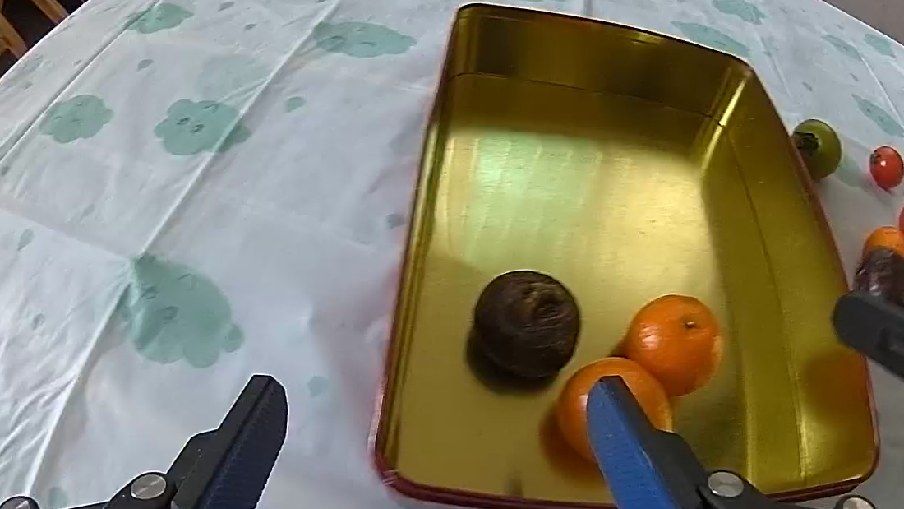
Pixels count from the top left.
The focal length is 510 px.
[request] Which side of the dark brown fruit at (524, 316) needs a block so the round green tomato at (817, 142) can't slide sideways into it, left or right, from the camera's view?
[reply] right
[request] To centre the gold tin tray at (629, 164) in the frame, would a right or left pan of the camera help?
[reply] right
